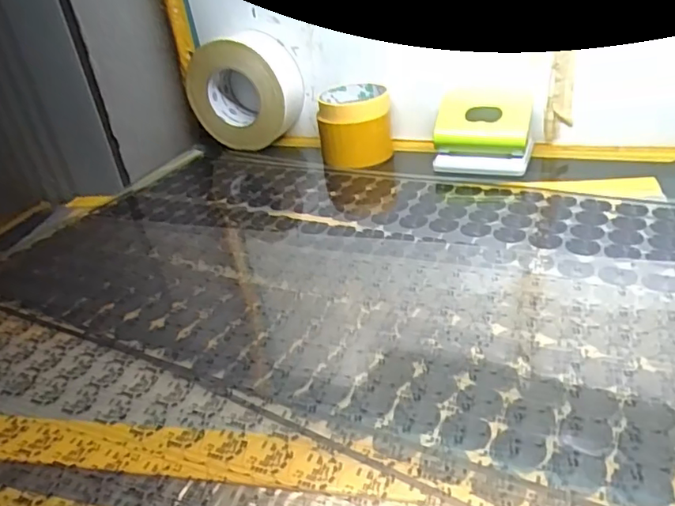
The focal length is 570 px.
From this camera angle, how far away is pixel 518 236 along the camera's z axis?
0.49 metres

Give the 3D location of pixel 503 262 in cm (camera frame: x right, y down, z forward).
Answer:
(13.4, 0.7, 45.9)

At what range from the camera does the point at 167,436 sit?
1.131 ft

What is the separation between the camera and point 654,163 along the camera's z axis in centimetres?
60.1

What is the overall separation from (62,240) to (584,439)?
507 millimetres

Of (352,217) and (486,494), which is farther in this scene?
(352,217)

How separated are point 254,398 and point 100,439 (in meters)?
0.10

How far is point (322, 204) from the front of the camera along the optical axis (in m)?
0.59

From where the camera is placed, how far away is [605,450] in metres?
0.30

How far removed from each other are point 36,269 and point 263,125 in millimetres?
339

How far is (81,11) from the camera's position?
87.2cm

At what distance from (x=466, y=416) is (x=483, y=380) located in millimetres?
31

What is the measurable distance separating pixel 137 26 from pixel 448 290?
0.71m

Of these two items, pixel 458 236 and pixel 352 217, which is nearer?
pixel 458 236

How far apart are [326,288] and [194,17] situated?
1.595ft

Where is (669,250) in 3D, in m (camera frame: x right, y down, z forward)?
(0.263, -0.002, 0.449)

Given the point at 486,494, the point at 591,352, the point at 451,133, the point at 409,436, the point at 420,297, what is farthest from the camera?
the point at 451,133

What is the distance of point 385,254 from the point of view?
1.607 feet

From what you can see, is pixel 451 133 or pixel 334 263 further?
pixel 451 133

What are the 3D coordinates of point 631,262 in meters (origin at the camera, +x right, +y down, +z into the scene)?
(0.229, 0.008, 0.441)

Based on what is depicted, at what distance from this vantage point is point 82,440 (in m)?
0.35

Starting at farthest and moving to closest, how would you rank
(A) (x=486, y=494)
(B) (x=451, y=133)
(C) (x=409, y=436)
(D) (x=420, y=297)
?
(B) (x=451, y=133) > (D) (x=420, y=297) > (C) (x=409, y=436) > (A) (x=486, y=494)

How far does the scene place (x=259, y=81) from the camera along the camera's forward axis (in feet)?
2.30
